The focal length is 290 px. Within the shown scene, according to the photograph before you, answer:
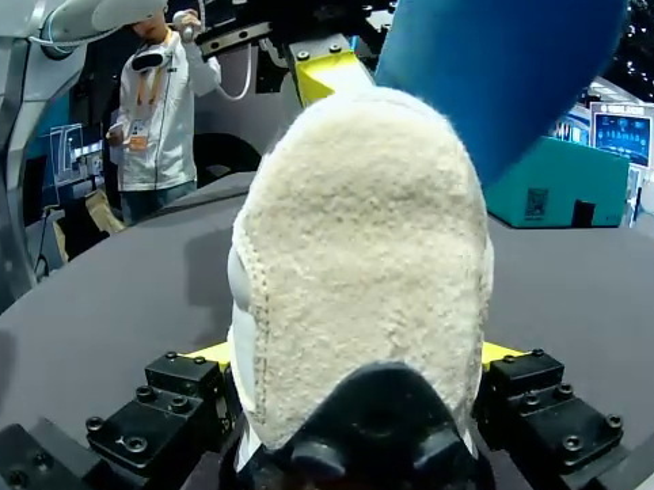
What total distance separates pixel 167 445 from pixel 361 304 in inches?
2.08

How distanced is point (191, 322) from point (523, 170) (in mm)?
424

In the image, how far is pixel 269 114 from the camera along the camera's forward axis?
235.3cm

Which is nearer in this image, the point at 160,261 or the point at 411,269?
the point at 411,269

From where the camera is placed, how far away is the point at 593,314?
0.501 ft

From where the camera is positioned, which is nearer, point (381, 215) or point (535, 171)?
point (381, 215)

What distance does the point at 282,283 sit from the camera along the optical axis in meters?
0.056

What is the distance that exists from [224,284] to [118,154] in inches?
41.42

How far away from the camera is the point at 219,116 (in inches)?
92.50

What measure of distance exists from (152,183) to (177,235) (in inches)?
31.49

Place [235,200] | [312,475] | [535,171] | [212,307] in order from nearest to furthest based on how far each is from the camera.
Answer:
[312,475] → [212,307] → [535,171] → [235,200]

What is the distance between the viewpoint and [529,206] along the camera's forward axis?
33.6 cm

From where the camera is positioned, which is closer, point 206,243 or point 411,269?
point 411,269

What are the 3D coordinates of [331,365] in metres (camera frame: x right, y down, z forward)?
(0.001, 0.024, 0.053)

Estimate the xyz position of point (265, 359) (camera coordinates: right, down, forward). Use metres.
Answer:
(-0.013, 0.024, 0.056)

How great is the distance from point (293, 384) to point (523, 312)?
19.6cm

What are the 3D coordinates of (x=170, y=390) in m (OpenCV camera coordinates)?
(-0.046, 0.042, 0.066)

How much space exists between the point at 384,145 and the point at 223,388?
3.24 inches

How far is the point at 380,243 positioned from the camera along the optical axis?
0.053m

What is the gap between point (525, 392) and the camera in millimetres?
58

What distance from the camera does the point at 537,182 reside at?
0.322 m

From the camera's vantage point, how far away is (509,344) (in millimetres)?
148

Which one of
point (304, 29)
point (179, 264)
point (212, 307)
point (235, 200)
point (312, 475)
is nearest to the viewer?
point (312, 475)
